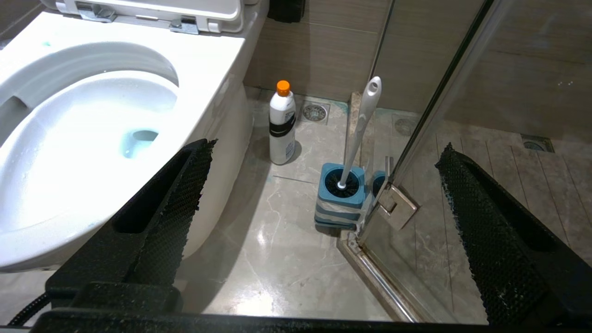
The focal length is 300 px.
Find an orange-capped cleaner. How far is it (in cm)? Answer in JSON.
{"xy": [282, 125], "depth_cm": 76.1}
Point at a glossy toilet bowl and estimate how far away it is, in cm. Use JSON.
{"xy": [69, 139], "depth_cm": 55.6}
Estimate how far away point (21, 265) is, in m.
0.325
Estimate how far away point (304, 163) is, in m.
0.907
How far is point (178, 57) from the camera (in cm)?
51.9
